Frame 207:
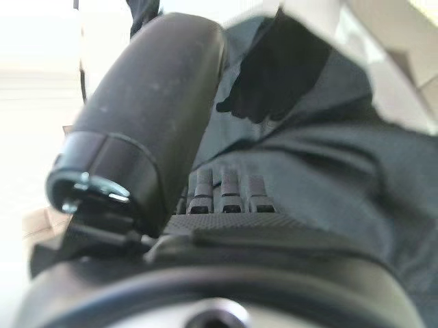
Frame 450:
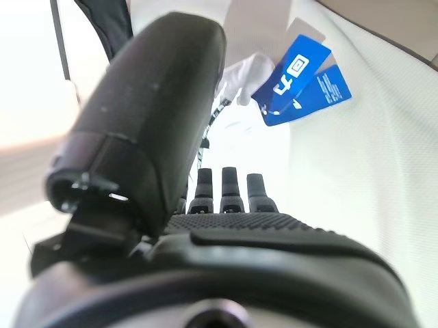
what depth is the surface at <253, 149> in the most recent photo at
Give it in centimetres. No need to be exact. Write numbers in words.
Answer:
thirty-three centimetres
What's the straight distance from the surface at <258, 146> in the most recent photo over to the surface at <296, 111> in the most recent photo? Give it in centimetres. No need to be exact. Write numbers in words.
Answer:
seven centimetres
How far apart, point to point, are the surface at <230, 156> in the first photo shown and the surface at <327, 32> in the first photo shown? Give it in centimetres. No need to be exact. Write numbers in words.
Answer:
twenty-six centimetres
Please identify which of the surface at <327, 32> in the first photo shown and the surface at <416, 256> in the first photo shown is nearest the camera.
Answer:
the surface at <416, 256> in the first photo shown
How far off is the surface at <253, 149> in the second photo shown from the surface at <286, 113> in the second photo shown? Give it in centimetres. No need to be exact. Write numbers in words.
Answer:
seven centimetres
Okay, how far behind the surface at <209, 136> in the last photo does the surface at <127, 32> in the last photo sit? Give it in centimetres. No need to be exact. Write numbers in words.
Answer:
fourteen centimetres
